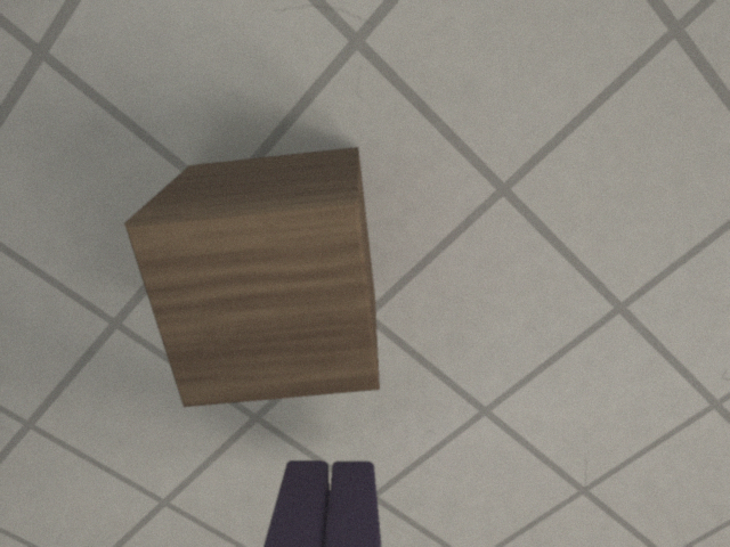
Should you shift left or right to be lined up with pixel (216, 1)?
left
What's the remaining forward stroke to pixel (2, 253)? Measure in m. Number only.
0.019
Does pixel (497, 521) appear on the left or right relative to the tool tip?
right
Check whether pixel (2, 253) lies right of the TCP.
no
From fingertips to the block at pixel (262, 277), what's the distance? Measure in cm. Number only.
6.9
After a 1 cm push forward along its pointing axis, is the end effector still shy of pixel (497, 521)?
yes
